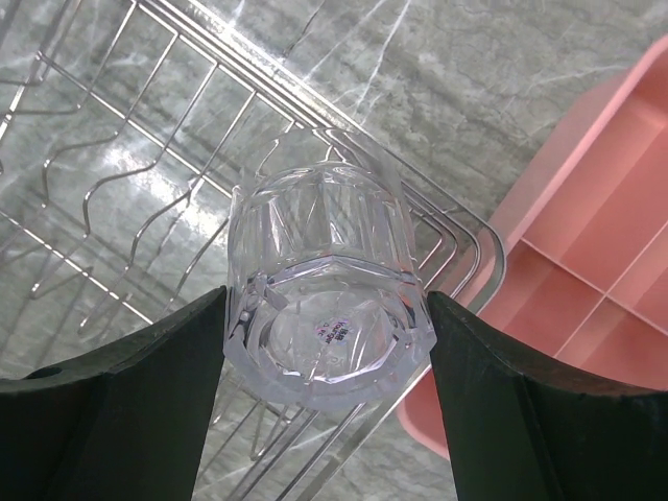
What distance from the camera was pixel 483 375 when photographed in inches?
3.47

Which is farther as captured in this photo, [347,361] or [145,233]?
[145,233]

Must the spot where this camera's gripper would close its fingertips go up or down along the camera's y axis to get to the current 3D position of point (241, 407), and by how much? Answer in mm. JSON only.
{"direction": "down", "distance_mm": 108}

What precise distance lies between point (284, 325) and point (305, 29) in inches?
8.56

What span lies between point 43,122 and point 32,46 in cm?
5.2

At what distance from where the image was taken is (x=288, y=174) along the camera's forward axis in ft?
0.47

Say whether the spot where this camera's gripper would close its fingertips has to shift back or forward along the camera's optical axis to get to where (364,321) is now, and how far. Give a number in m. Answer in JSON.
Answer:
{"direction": "back", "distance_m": 0.025}

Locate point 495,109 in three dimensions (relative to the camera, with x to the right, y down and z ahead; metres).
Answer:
(0.098, -0.089, 0.262)

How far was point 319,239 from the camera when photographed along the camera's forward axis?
0.411 ft

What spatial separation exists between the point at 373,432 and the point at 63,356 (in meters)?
0.26

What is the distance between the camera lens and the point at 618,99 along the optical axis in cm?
17.8

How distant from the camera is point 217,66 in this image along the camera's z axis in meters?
0.28

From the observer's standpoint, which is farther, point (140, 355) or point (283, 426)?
point (283, 426)

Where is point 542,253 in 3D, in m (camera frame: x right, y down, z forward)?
(0.134, 0.003, 0.274)

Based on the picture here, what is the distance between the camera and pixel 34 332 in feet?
1.09

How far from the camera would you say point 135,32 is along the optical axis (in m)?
0.28

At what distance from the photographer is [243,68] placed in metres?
0.27

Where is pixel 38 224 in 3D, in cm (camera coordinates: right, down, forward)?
(-23.5, -1.8, 31.4)

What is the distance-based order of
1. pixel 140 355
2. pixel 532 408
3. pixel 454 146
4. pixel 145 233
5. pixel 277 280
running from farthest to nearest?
pixel 145 233
pixel 454 146
pixel 277 280
pixel 140 355
pixel 532 408

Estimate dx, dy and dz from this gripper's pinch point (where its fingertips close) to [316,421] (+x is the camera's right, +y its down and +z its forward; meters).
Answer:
(-0.015, 0.117, 0.171)

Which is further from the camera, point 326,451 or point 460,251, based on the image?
point 326,451

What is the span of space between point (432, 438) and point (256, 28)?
27.3 cm

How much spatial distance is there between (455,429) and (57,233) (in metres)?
0.33

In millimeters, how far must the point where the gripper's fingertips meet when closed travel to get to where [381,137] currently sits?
158

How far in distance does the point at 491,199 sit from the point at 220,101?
19.5 centimetres

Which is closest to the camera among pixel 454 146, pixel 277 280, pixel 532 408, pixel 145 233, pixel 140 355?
pixel 532 408

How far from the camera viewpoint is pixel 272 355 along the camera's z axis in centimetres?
12.6
